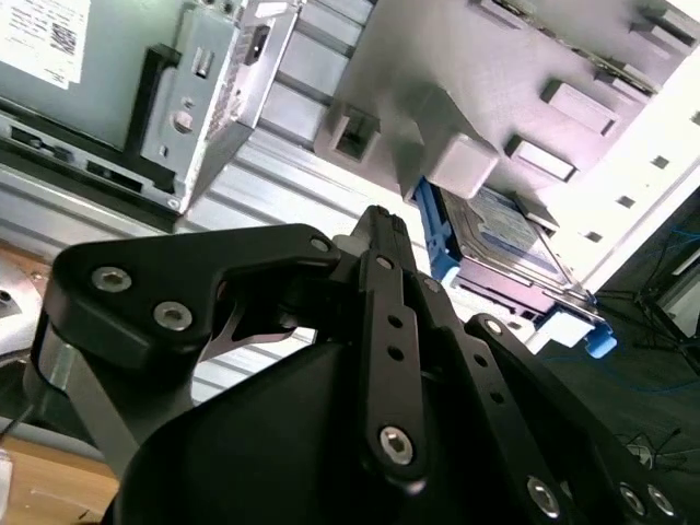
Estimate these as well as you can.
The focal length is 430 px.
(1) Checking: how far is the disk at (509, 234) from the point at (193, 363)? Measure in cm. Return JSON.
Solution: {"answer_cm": 25.6}
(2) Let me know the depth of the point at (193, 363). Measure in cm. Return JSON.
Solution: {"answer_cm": 7.4}
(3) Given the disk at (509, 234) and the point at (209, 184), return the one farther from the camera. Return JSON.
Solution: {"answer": "disk at (509, 234)"}
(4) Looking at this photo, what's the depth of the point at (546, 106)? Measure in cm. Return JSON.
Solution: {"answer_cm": 33.1}
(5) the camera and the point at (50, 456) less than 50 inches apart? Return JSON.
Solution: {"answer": true}
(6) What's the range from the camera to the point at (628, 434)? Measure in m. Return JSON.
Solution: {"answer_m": 1.774}
